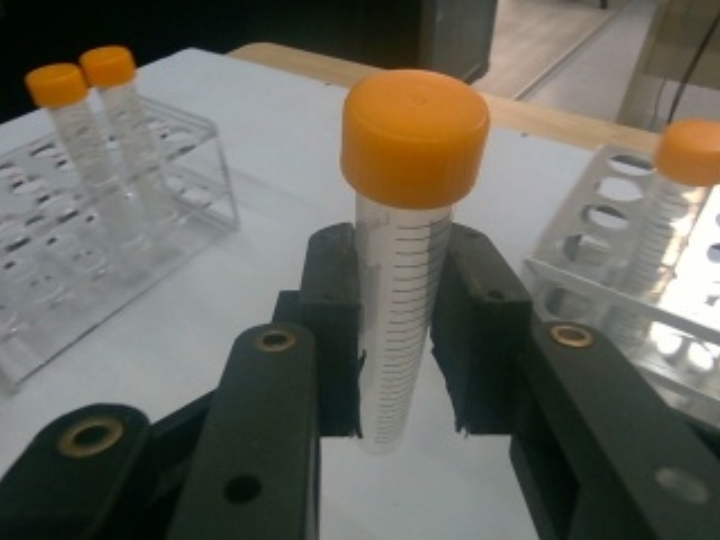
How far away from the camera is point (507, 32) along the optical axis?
2.557 meters

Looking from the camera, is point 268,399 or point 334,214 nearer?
point 268,399

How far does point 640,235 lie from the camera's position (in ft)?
0.544

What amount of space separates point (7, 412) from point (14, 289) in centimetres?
5.8

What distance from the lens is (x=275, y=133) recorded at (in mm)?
409

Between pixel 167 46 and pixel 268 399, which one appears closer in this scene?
pixel 268 399

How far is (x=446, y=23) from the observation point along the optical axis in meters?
1.546

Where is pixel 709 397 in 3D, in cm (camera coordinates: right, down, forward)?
(12.2, 4.4, 17.0)

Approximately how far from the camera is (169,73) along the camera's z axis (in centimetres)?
50.9

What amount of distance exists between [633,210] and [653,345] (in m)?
0.058

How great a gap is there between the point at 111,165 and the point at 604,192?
0.773ft

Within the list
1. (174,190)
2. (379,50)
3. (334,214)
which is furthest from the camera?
(379,50)

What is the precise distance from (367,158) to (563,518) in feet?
0.171

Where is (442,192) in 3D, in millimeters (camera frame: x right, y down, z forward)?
(11, -10, 64)

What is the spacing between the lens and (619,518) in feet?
0.149

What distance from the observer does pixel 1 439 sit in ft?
0.701

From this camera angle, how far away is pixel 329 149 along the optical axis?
0.389m
